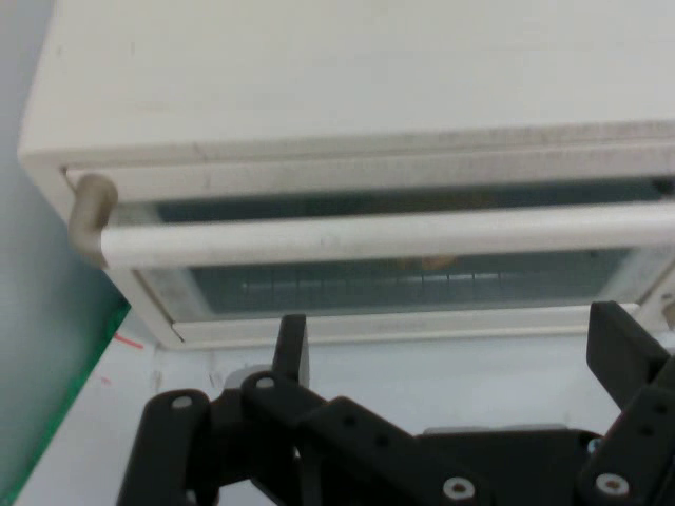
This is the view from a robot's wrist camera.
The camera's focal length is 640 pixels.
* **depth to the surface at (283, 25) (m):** 0.380
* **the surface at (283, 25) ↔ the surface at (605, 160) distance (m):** 0.201
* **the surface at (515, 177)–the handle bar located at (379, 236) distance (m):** 0.086
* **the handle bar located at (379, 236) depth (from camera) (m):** 0.364
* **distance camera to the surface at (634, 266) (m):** 0.524
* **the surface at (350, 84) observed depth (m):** 0.355
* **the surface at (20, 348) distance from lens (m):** 0.585
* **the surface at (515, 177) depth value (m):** 0.369
